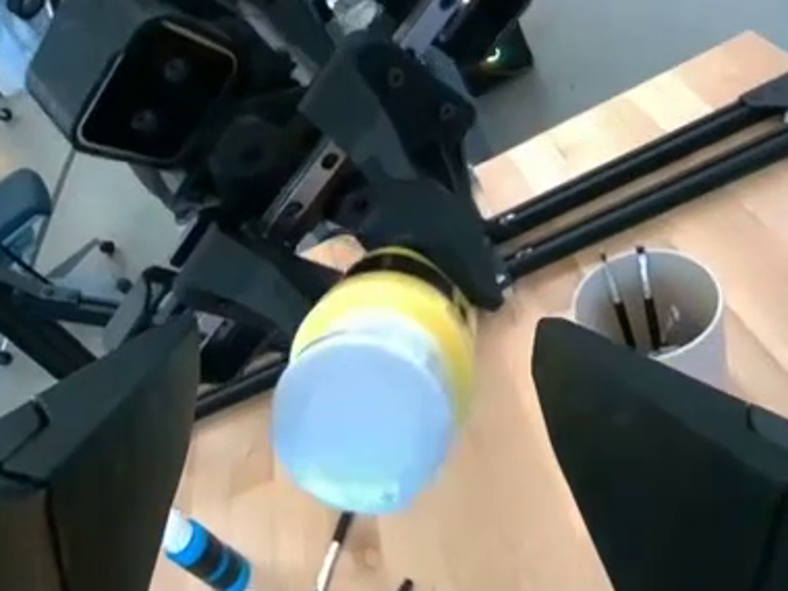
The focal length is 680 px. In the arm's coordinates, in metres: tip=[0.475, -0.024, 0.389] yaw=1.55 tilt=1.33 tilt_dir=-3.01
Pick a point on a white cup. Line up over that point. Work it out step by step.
White cup: at (689, 295)
Spot straight below the gripper: (375, 345)
Gap right in the image ≈ 0.092 m
Gap up in the image ≈ 0.238 m
Image right, in the arm's axes = (cos(yaw), sin(yaw)) = (cos(1.55), sin(1.55)) = (0.021, 1.000)
Image up, in the arm's axes = (-sin(yaw), cos(yaw)) = (-1.000, 0.021)
Move = gap right · image right + gap up · image up = 0.092 · (0.021, 1.000) + 0.238 · (-1.000, 0.021) = (-0.236, 0.097) m
Target = tip + move = (0.475, -0.024) + (-0.236, 0.097) = (0.239, 0.073) m
Distance to move = √((-0.236)² + 0.097²) = 0.255 m
Lined up already (within 0.02 m)? 0.255 ≥ 0.02, so no
